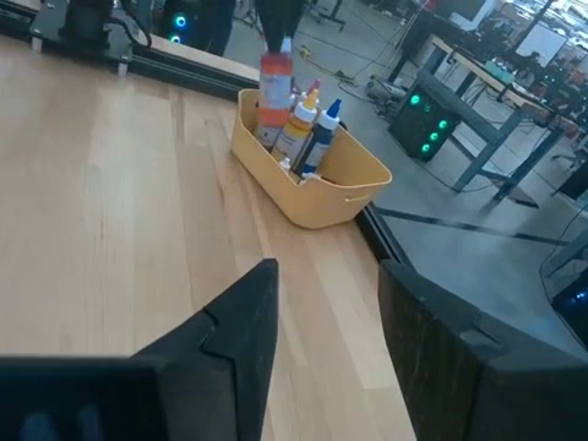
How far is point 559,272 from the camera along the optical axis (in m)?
2.792

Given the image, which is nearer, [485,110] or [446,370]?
[446,370]

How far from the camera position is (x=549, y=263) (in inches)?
113.99

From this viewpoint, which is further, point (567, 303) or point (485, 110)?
point (485, 110)

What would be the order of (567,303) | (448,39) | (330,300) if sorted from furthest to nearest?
(448,39), (567,303), (330,300)

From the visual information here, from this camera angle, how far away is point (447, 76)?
3555 mm

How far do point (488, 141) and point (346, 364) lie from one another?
3217 mm

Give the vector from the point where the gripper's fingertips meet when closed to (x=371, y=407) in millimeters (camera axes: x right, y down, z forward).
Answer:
(55, 139, 224)

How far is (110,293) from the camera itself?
12.09 inches

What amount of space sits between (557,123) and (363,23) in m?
2.569

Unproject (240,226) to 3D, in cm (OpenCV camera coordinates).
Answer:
(-5.8, 0.6, 43.5)

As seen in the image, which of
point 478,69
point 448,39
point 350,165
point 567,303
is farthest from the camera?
point 448,39

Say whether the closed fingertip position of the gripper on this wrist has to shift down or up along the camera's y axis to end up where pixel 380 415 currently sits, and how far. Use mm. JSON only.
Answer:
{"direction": "down", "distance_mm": 145}

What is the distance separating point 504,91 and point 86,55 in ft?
10.725

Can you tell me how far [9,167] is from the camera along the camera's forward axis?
0.356 m

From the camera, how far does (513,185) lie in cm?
355.7

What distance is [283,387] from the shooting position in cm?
31.2

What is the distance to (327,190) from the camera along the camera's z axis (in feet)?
1.452

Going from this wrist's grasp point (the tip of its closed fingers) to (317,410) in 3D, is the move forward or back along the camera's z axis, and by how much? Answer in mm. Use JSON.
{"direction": "forward", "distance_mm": 200}

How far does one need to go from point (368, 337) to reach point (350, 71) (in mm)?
4181

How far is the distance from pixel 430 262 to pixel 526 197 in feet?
7.536

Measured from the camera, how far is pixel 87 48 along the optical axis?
0.539 meters

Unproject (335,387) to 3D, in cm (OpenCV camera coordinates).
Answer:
(3.4, 14.0, 33.3)

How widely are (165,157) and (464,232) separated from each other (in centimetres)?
271.0

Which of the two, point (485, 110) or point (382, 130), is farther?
point (382, 130)

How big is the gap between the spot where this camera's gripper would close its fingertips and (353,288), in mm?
340

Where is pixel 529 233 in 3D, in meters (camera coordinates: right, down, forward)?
(2.012, 0.109, 3.370)
